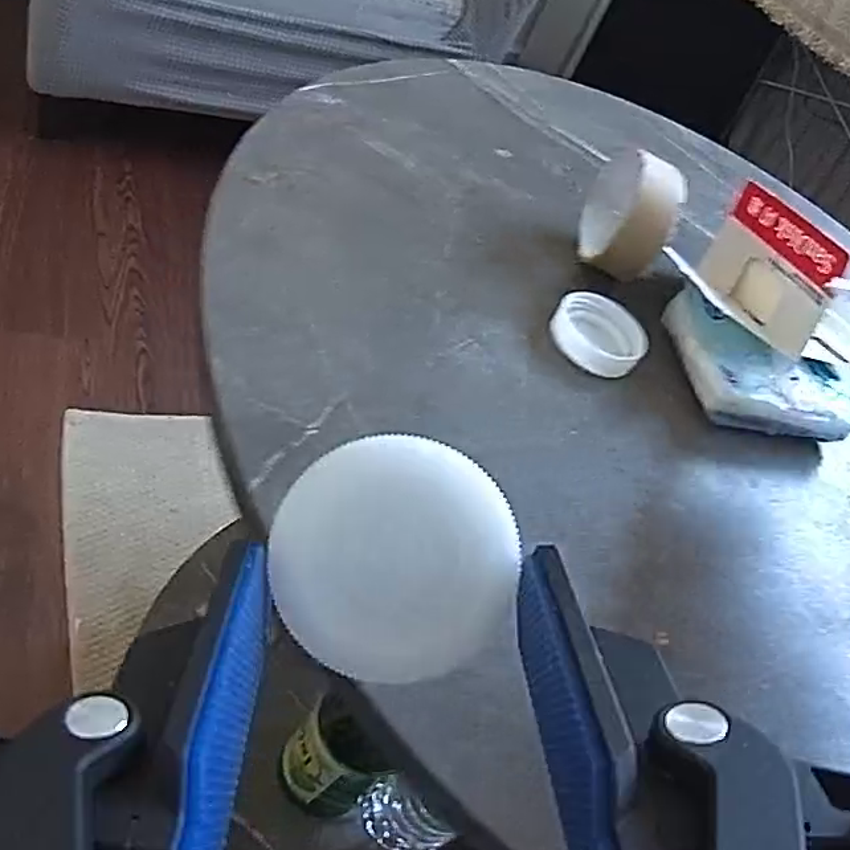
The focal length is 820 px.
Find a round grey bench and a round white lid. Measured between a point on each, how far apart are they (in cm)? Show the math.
Round grey bench: pixel (665, 543), depth ≈ 21.1 cm
Round white lid: pixel (393, 559), depth ≈ 11.6 cm
Gap in the image plane ≈ 7.8 cm
Depth gap = 21.1 − 11.6 = 9.5 cm
Total distance = √(gap in the image plane² + depth gap²) = √(7.8² + 9.5²) = 12.3 cm
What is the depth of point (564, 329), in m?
0.257
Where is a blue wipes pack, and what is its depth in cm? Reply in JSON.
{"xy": [764, 393], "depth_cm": 25.5}
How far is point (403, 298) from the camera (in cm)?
24.7
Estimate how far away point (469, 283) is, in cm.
26.5
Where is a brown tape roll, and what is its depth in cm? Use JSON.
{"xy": [632, 215], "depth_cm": 27.1}
